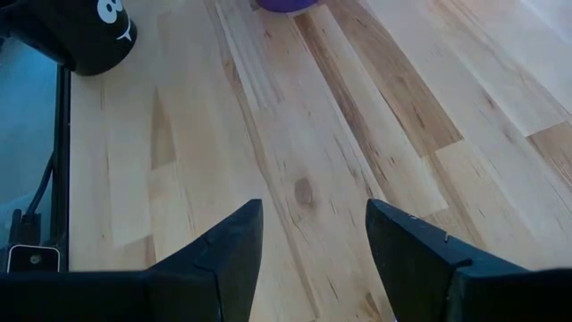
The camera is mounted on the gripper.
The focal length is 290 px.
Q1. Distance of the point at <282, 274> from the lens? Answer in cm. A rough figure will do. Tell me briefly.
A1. The distance between the lens and the point at <282, 274> is 25cm.

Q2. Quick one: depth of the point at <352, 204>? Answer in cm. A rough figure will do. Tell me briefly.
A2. The range from the camera to the point at <352, 204> is 26cm.

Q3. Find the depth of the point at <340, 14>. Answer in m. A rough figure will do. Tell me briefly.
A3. The point at <340, 14> appears at a camera distance of 0.35m.

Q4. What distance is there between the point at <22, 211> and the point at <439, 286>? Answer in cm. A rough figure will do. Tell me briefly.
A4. A straight line from the point at <22, 211> to the point at <439, 286> would be 38cm long.

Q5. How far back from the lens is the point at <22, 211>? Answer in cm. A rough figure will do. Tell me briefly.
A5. The point at <22, 211> lies at roughly 29cm from the camera.

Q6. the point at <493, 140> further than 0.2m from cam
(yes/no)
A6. Yes

